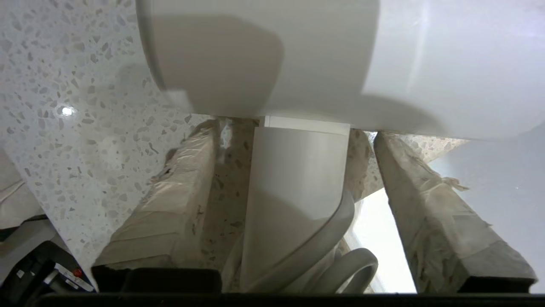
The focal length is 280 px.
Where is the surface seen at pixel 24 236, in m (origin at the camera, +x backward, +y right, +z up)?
(-0.727, -0.665, -0.220)

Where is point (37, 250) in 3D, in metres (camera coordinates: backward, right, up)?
(-0.766, -0.665, -0.270)

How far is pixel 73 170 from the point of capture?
150mm

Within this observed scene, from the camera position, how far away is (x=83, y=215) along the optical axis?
0.15m

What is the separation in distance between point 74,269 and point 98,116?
2.754 feet

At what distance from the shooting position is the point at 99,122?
14.9 cm

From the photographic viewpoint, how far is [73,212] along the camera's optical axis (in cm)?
15.1

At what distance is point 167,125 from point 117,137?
0.03 metres

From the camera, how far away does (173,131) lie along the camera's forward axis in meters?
0.15

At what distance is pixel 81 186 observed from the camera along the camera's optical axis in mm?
150

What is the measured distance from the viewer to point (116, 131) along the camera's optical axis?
14.9 cm

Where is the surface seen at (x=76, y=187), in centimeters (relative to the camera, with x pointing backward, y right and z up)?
(-15.0, -10.9, -1.8)

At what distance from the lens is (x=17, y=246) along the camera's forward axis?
0.73 meters

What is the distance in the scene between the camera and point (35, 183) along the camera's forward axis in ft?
0.49
